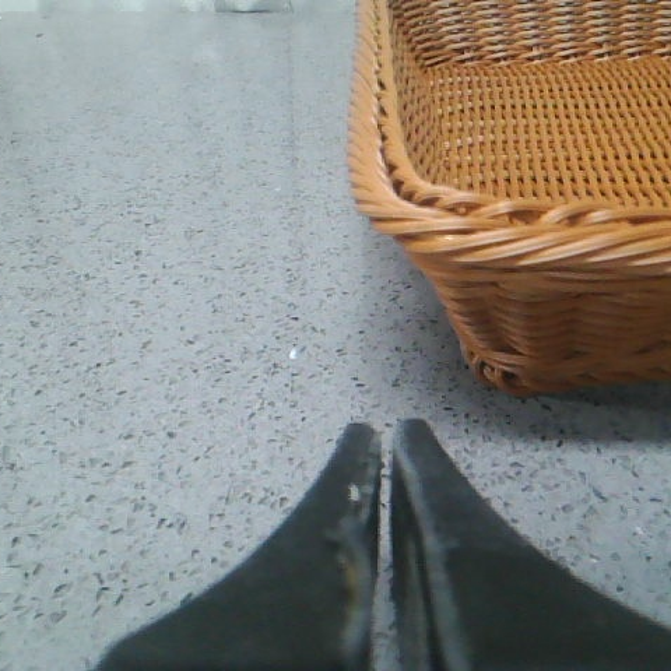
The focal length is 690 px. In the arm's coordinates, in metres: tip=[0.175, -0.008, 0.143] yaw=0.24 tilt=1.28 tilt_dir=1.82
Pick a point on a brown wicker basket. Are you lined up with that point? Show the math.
Brown wicker basket: pixel (593, 238)
Where the gripper would land if lowered vertically: (374, 633)
Offset right in the picture ≈ 0.042 m
Offset up in the picture ≈ 0.044 m
Picture right, in the arm's axes = (cos(yaw), sin(yaw)) = (cos(0.24), sin(0.24)) = (0.971, 0.238)
Picture up, in the arm's axes = (-sin(yaw), cos(yaw)) = (-0.238, 0.971)
Move = offset right · picture right + offset up · picture up = 0.042 · (0.971, 0.238) + 0.044 · (-0.238, 0.971) = (0.030, 0.053) m
New position = tip + move = (0.175, -0.008) + (0.030, 0.053) = (0.205, 0.045) m
Distance to move = √(0.030² + 0.053²) = 0.061 m
Lined up (within 0.02 m)? 0.061 ≥ 0.02, so no
